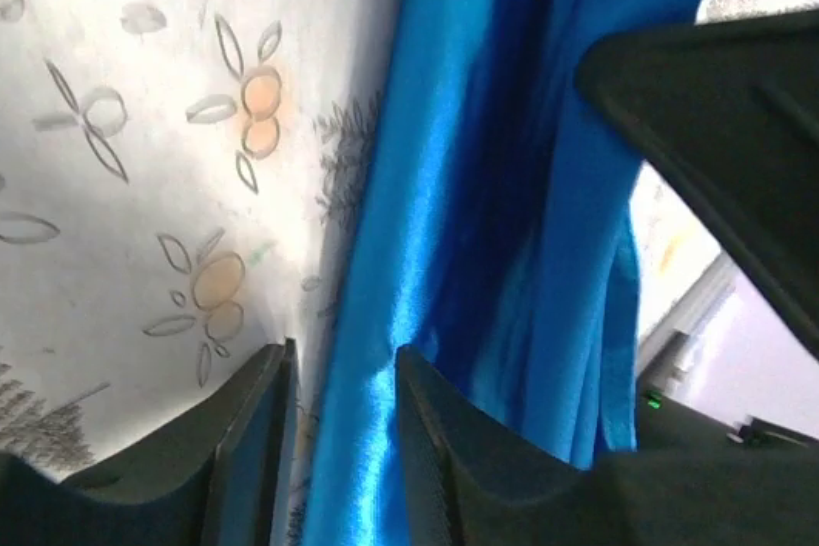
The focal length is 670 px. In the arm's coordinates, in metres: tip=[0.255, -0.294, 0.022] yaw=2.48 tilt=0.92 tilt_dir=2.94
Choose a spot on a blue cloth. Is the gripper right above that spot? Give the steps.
Blue cloth: pixel (495, 267)
Where the gripper would land: (299, 331)
Gap right in the picture ≈ 0.056 m
Gap up in the picture ≈ 0.000 m
Picture right, in the arm's axes = (cos(yaw), sin(yaw)) = (cos(2.48), sin(2.48)) = (-0.789, 0.614)
Picture up, in the arm's axes = (-sin(yaw), cos(yaw)) = (-0.614, -0.789)
Move = gap right × picture right + gap up × picture up = 0.056 × (-0.789, 0.614) + 0.000 × (-0.614, -0.789) = (-0.044, 0.034) m
Goal = tip + move = (0.255, -0.294) + (-0.044, 0.034) = (0.211, -0.260) m
Distance to move = √((-0.044)² + 0.034²) = 0.056 m
Lined up (within 0.02 m)? 0.056 ≥ 0.02, so no
